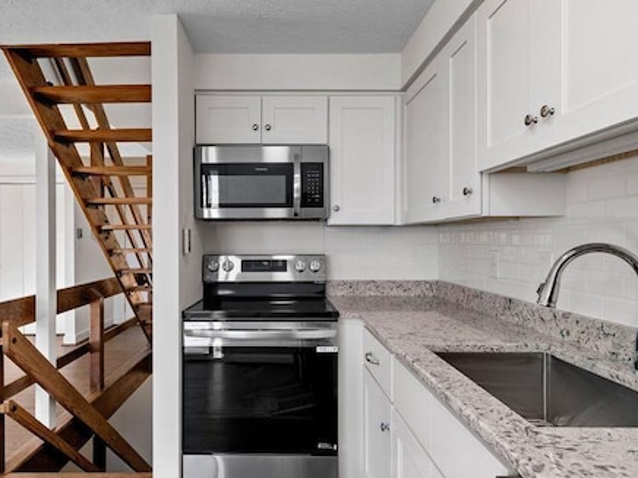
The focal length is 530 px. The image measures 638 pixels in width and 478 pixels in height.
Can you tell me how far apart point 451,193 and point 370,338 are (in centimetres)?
71

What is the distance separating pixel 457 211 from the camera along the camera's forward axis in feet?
7.13

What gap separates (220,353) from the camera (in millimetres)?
2392

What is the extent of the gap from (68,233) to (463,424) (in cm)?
598

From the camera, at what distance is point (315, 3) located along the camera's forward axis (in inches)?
92.7

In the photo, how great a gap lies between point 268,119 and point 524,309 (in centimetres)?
161

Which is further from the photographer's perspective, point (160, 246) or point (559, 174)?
point (160, 246)

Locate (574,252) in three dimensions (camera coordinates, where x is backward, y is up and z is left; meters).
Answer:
(-1.44, -0.04, -0.66)

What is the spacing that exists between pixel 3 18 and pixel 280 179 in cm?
151

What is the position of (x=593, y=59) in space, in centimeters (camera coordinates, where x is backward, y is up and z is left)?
(-126, 40, -61)

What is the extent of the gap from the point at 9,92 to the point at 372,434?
3083mm

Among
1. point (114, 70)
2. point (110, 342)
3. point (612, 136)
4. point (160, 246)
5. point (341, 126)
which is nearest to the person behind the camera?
point (612, 136)

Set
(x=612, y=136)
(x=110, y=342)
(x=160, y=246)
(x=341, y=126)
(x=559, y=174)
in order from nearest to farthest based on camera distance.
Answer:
(x=612, y=136)
(x=559, y=174)
(x=160, y=246)
(x=341, y=126)
(x=110, y=342)

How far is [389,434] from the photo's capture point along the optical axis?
1.98 meters

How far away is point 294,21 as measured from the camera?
2.51m

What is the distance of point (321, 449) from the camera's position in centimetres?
244

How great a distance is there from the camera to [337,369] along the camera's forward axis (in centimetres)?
245

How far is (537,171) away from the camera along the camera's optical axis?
1.91 metres

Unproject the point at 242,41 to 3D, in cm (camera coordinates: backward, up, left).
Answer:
(-273, 102, 40)

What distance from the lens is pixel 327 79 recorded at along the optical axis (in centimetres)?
293

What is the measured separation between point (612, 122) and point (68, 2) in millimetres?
2149

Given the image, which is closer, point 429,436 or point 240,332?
point 429,436

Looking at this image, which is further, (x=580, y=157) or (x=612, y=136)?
(x=580, y=157)
